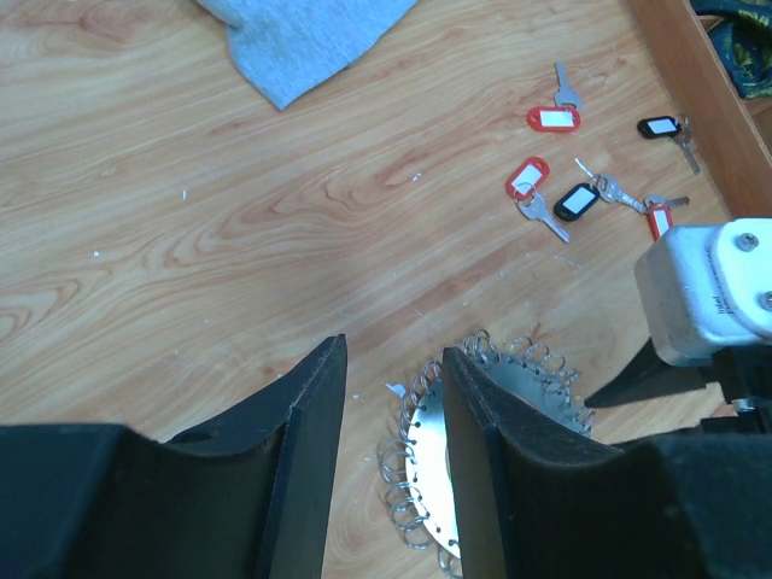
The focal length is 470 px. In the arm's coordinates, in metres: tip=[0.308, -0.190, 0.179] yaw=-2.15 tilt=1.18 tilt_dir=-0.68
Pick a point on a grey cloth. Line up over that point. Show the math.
Grey cloth: at (291, 45)
Spot straight below the gripper: (330, 395)
Gap right in the picture ~ -0.047 m
Gap up in the picture ~ 0.243 m
Picture right, in the arm's axes = (cos(yaw), sin(yaw)) = (cos(-2.15), sin(-2.15)) = (-0.547, -0.837)
Picture up, in the arm's axes = (-sin(yaw), cos(yaw)) = (0.837, -0.547)
Move = gap right * picture right + gap up * picture up = -0.047 * (-0.547, -0.837) + 0.243 * (0.837, -0.547) = (0.229, -0.094) m
Target = tip + move = (0.308, -0.190) + (0.229, -0.094) = (0.537, -0.284) m
Length of the move = sqrt(0.229**2 + (-0.094)**2) = 0.248 m
Lined up before moving (within 0.02 m)? 0.248 >= 0.02, so no
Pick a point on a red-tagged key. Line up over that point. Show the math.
Red-tagged key: at (532, 174)
Spot straight below the gripper: (330, 395)
Gap right in the picture ~ 0.154 m
Gap up in the picture ~ 0.184 m
Picture right, in the arm's axes = (cos(yaw), sin(yaw)) = (cos(-2.15), sin(-2.15)) = (-0.547, -0.837)
Picture up, in the arm's axes = (-sin(yaw), cos(yaw)) = (0.837, -0.547)
Move = gap right * picture right + gap up * picture up = 0.154 * (-0.547, -0.837) + 0.184 * (0.837, -0.547) = (0.070, -0.230) m
Target = tip + move = (0.308, -0.190) + (0.070, -0.230) = (0.378, -0.420) m
Length of the move = sqrt(0.070**2 + (-0.230)**2) = 0.240 m
Lined up before moving (within 0.02 m)? 0.240 >= 0.02, so no
